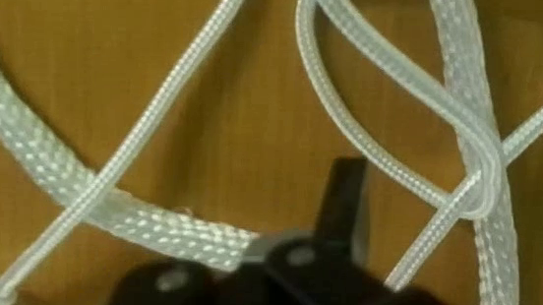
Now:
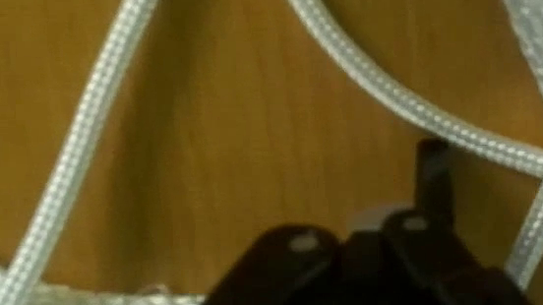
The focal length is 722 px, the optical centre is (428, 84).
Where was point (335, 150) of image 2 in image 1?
[319, 149]
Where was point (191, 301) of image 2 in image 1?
[204, 225]
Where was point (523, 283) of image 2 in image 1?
[425, 272]
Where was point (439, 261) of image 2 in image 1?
on the gripper
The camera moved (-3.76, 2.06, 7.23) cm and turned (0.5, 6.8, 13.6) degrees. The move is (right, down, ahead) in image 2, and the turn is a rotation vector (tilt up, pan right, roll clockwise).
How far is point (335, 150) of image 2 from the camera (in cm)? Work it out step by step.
Same point in image 1: (319, 149)
Lens distortion: small
Corrected for the turn = (319, 149) rotated by (-0.5, -6.8, -13.6) degrees = (250, 192)
Parallax in x = 250 − 335 = -85 px
Pixels from centre = 250 − 428 = -178 px
Depth = (focal length × move right − pixels from centre × move ahead) / parallax = (722 × (-3.76) − (-178) × 7.23) / (-85) = (-2714.72 − (-1286.94)) / (-85) = -1427.78 / (-85) = 16.8 cm
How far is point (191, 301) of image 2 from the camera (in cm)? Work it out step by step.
Same point in image 1: (204, 225)
Lens distortion: small
Corrected for the turn = (204, 225) rotated by (-0.5, -6.8, -13.6) degrees = (149, 299)
Parallax in x = 149 − 191 = -42 px
Pixels from centre = 149 − 428 = -279 px
Depth = (focal length × move right − pixels from centre × move ahead) / parallax = (722 × (-3.76) − (-279) × 7.23) / (-42) = (-2714.72 − (-2017.17)) / (-42) = -697.55 / (-42) = 16.6 cm
